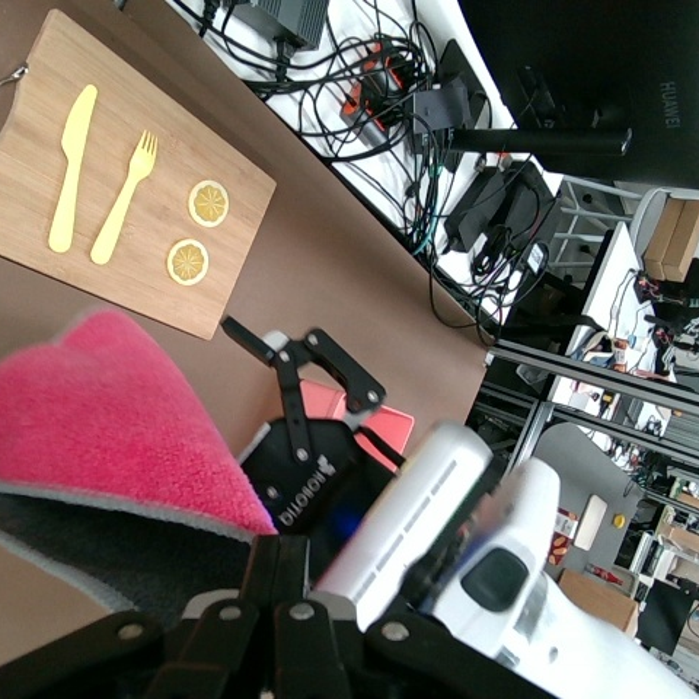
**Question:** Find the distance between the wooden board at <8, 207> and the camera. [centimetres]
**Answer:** 56.3 cm.

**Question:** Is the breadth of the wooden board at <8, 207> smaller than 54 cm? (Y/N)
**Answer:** Y

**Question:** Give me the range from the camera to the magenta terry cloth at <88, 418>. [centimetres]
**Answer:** That's 20.3 cm.

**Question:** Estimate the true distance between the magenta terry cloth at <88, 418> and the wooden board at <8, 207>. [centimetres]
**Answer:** 45.9 cm or so.

